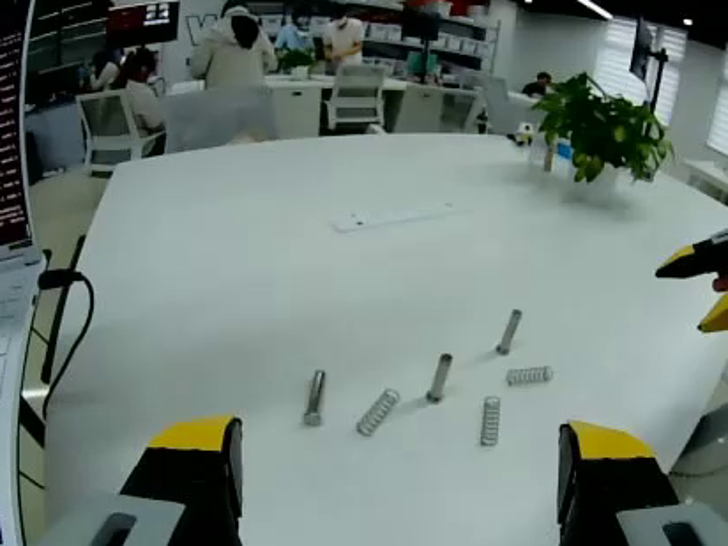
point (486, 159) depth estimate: 1098 millimeters.
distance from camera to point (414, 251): 581 millimeters.
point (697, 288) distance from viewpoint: 528 millimeters.
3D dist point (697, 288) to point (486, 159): 750 millimeters.
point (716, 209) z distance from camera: 1073 millimeters.
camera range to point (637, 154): 708 millimeters.
